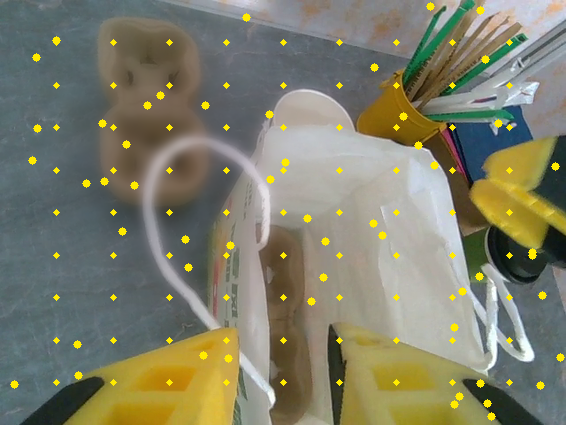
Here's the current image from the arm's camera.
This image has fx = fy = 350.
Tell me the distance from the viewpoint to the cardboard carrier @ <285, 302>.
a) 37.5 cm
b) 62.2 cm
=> a
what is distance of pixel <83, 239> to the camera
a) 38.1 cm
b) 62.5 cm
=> a
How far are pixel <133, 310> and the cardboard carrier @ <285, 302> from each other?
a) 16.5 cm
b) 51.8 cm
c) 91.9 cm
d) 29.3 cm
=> a
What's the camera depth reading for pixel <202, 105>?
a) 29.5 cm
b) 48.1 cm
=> b
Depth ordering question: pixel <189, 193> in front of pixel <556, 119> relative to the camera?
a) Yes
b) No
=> a
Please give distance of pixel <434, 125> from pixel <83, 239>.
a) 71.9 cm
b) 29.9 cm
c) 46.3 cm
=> c
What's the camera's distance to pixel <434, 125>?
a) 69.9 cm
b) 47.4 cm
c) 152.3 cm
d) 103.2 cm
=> b
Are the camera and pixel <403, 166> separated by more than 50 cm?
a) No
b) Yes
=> a
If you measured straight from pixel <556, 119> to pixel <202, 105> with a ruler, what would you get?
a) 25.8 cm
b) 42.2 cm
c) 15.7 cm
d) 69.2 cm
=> d
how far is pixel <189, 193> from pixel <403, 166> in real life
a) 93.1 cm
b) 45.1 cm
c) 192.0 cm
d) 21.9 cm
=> d
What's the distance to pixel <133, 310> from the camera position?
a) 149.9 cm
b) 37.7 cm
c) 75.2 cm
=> b
